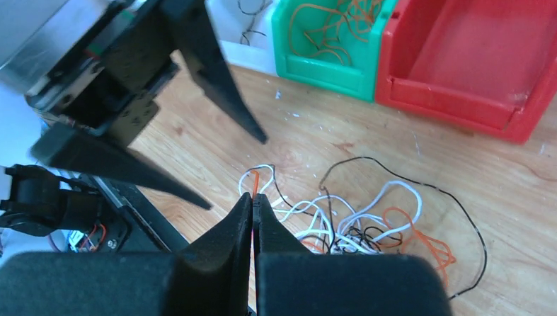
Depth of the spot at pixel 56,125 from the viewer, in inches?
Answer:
5.3in
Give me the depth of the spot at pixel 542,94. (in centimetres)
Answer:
20.4cm
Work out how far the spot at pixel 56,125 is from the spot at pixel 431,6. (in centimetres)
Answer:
31.2cm
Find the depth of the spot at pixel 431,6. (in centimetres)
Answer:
28.5cm
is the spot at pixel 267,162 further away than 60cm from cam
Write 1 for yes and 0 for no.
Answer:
0
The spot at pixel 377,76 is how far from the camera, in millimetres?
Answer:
275mm
